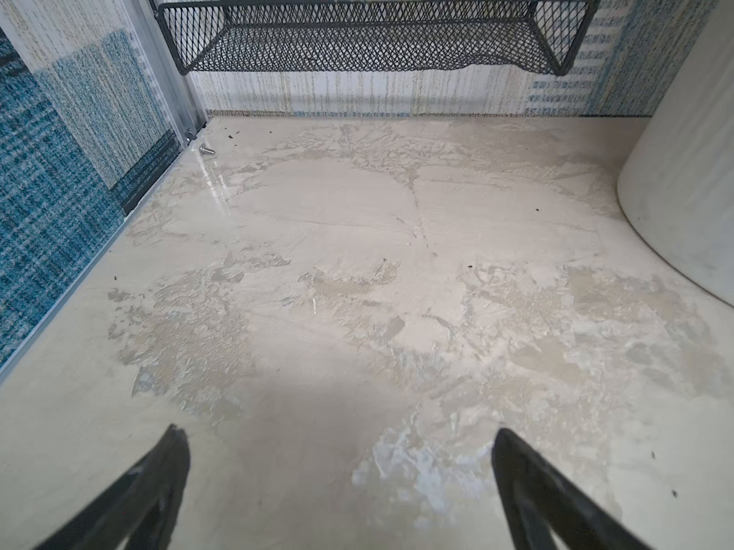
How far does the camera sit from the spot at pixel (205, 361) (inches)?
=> 7.2 in
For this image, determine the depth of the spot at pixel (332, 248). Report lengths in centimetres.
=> 24.2 cm
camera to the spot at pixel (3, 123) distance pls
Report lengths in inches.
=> 8.3 in
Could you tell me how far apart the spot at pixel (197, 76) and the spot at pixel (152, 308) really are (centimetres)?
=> 30.9 cm
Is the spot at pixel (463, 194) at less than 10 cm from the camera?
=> no
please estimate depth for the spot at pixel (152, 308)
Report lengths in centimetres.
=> 20.6 cm
